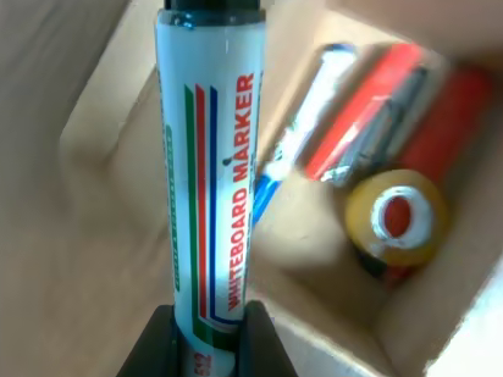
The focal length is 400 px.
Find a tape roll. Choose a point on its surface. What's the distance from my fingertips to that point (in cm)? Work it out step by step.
Where the fingertips would meet: pixel (196, 326), depth ≈ 9.5 cm
Tape roll: pixel (396, 205), depth ≈ 23.5 cm
Forward = object depth - fingertip depth = 23.5 - 9.5 = 14.0 cm
Right of the fingertips ≈ 11.8 cm
Down from the fingertips ≈ -2.2 cm
Total distance = √(forward² + right² + down²) = √(14.0² + 11.8² + (-2.2)²) = 18.4 cm
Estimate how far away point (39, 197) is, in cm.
34.1
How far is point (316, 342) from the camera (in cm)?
17.9
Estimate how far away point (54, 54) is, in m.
0.346
